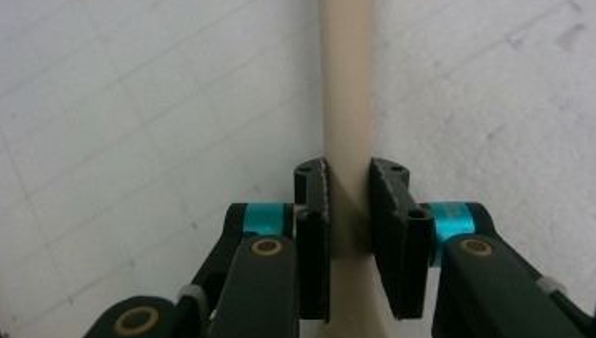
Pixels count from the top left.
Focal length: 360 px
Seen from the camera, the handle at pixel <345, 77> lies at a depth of 99 millimeters.
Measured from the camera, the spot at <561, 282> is 102 millimeters away.
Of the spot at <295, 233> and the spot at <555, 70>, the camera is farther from the spot at <555, 70>.
